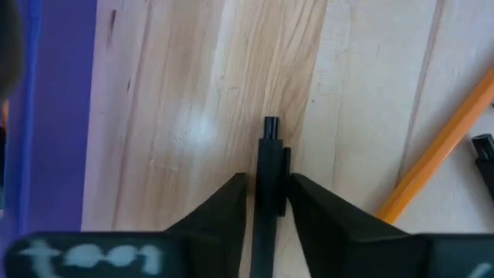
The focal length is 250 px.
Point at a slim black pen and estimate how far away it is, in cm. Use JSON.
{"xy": [269, 167], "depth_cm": 8.9}
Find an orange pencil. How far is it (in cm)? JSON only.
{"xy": [440, 150], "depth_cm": 8.8}
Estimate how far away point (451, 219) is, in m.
0.090
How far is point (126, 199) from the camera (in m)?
0.098
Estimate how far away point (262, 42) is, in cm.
9.2
